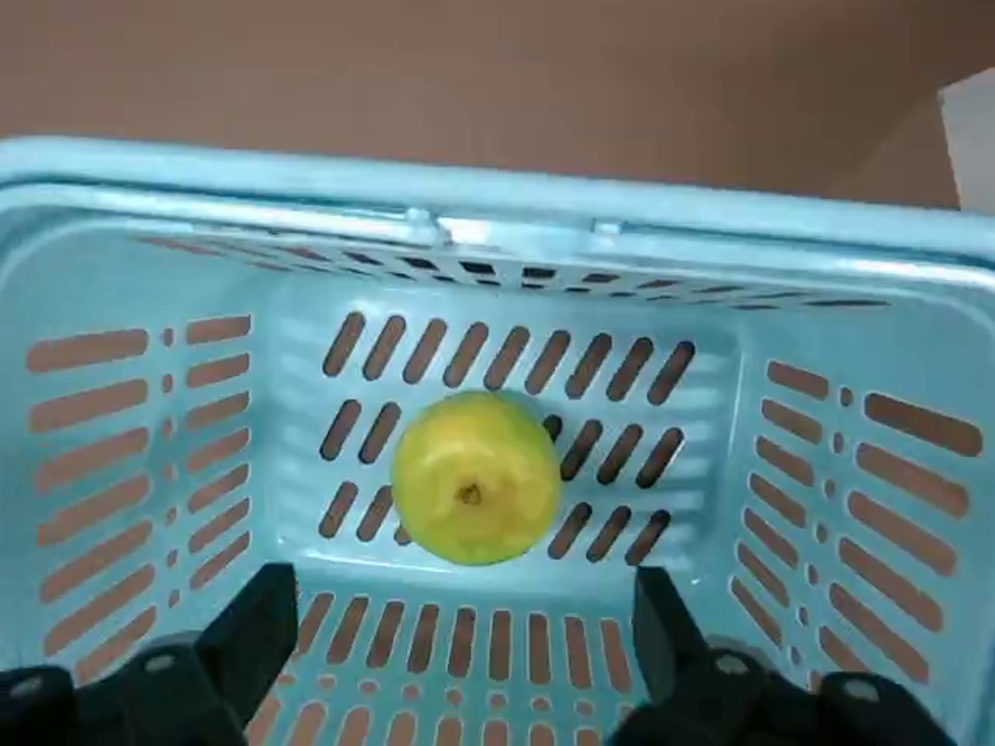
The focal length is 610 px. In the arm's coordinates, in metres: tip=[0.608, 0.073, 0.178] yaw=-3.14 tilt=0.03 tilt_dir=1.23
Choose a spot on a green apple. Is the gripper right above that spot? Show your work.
Green apple: at (473, 476)
Spot straight below the gripper: (488, 457)
Error right in the image: about -0.006 m
Error up in the image: about -0.008 m
Image right, in the arm's axes = (cos(yaw), sin(yaw)) = (cos(-3.14), sin(-3.14)) = (-1.000, -0.002)
Image up, in the arm's axes = (-sin(yaw), cos(yaw)) = (0.002, -1.000)
Move = error right * image right + error up * image up = -0.006 * (-1.000, -0.002) + (-0.008) * (0.002, -1.000) = (0.006, 0.008) m
New position = tip + move = (0.608, 0.073) + (0.006, 0.008) = (0.614, 0.081) m
Length of the move = sqrt(0.006^2 + 0.008^2) = 0.010 m
Lined up (within 0.02 m)? 0.010 < 0.02, so yes
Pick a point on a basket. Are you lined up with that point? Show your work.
Basket: at (871, 499)
Spot straight below the gripper: (488, 457)
Error right in the image: about 0.143 m
Error up in the image: about -0.003 m
Image right, in the arm's axes = (cos(yaw), sin(yaw)) = (cos(-3.14), sin(-3.14)) = (-1.000, -0.002)
Image up, in the arm's axes = (-sin(yaw), cos(yaw)) = (0.002, -1.000)
Move = error right * image right + error up * image up = 0.143 * (-1.000, -0.002) + (-0.003) * (0.002, -1.000) = (-0.143, 0.003) m
New position = tip + move = (0.608, 0.073) + (-0.143, 0.003) = (0.465, 0.076) m
Length of the move = sqrt((-0.143)^2 + 0.003^2) = 0.143 m
Lined up (within 0.02 m)? 0.143 >= 0.02, so no
